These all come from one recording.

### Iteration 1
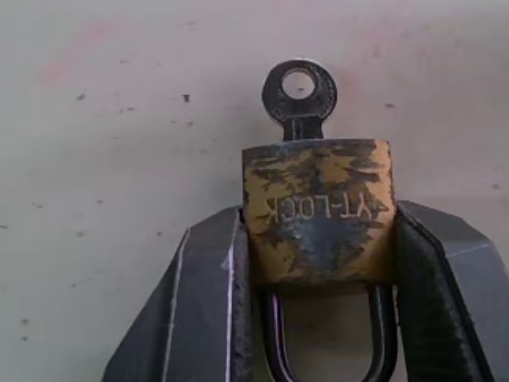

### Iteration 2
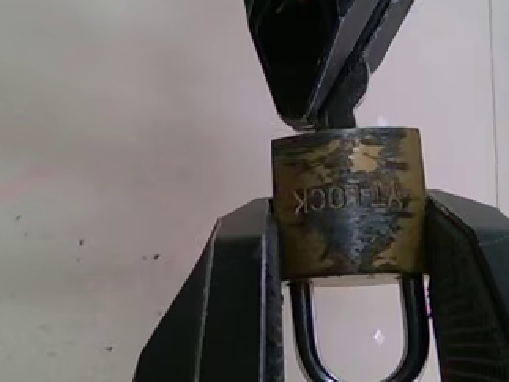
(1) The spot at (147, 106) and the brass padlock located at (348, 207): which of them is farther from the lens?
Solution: The spot at (147, 106)
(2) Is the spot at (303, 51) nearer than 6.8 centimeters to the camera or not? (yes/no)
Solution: No
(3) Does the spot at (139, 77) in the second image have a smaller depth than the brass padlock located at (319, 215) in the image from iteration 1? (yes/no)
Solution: No
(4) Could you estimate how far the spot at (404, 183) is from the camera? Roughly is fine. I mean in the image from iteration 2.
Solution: About 9 centimeters
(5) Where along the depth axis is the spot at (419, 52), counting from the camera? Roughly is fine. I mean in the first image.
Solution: About 12 centimeters
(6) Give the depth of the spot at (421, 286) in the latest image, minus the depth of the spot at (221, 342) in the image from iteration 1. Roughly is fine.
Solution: 3 centimeters
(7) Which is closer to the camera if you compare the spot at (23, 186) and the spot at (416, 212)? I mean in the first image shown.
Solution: The spot at (416, 212)
